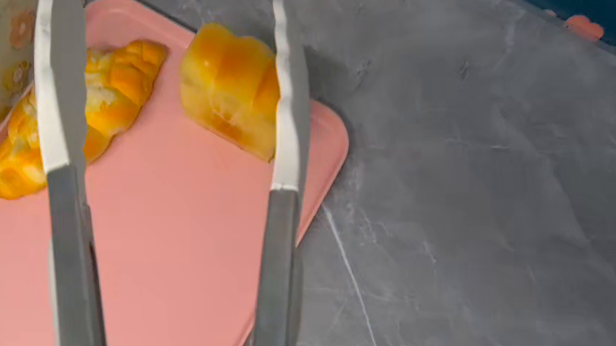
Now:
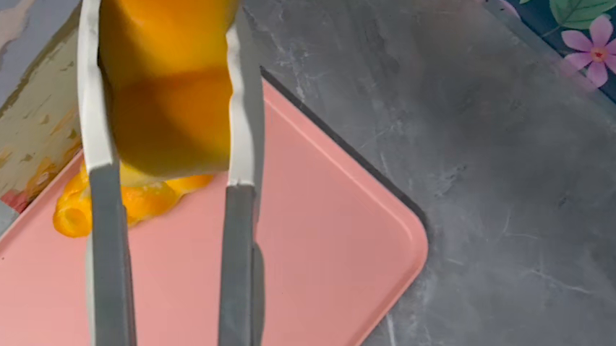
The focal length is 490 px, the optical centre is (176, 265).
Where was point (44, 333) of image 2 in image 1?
out of view
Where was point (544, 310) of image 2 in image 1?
[468, 173]
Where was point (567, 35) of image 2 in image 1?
out of view
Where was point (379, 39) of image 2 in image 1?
out of view
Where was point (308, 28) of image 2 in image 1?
out of view
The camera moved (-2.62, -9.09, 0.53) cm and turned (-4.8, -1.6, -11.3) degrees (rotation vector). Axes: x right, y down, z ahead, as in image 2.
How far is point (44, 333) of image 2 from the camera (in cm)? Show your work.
Same point in image 1: out of view, so can't triangulate
Depth: about 40.3 cm
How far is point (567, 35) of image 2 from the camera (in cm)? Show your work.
Same point in image 1: out of view, so can't triangulate
Depth: about 42.7 cm
